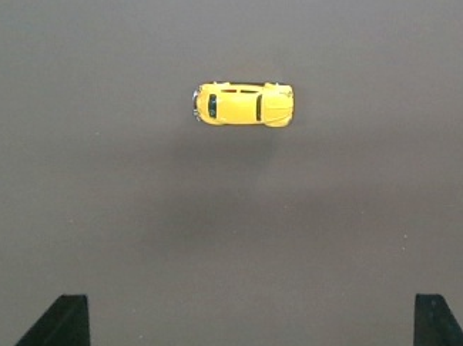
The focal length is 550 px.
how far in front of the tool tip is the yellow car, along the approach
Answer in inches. 16.9 in
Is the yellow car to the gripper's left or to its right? left
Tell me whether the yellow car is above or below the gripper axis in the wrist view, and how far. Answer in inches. up 0.6 in
